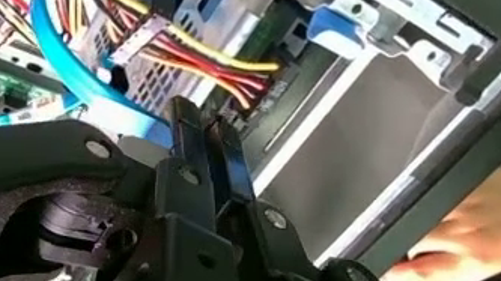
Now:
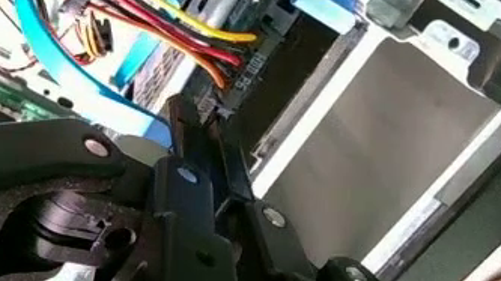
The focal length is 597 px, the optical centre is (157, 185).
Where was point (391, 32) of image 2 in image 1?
[382, 48]
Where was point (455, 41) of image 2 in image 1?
[432, 54]
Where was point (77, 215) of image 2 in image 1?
moved
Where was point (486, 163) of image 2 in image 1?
[451, 147]
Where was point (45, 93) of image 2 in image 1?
[14, 61]
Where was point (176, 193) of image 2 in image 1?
on the gripper
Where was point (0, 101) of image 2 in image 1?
out of view
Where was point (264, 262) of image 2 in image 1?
on the gripper
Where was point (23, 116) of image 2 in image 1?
out of view
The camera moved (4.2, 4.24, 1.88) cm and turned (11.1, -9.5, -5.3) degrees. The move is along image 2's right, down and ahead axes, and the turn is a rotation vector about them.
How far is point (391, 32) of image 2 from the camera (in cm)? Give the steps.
Same point in image 1: (382, 48)
Lens distortion: small
With the camera's turn undone = (382, 48) rotated by (-11.1, 9.5, 5.3) degrees = (504, 187)
Parallax in y = 187 - 32 = 155 px
Pixels from centre = 187 - 185 = 2 px
Depth = (focal length * move down - pixels from centre * move ahead) / parallax = (597 * 4.24 - 2 * 1.88) / 155 = (2531.28 - 3.76) / 155 = 2527.52 / 155 = 16.3 cm
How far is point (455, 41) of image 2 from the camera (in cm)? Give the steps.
Same point in image 1: (432, 54)
Lens distortion: small
With the camera's turn undone = (432, 54) rotated by (-11.1, 9.5, 5.3) degrees = (563, 197)
Parallax in y = 197 - 41 = 156 px
Pixels from centre = 197 - 185 = 12 px
Depth = (focal length * move down - pixels from centre * move ahead) / parallax = (597 * 4.24 - 12 * 1.88) / 156 = (2531.28 - 22.56) / 156 = 2508.72 / 156 = 16.1 cm
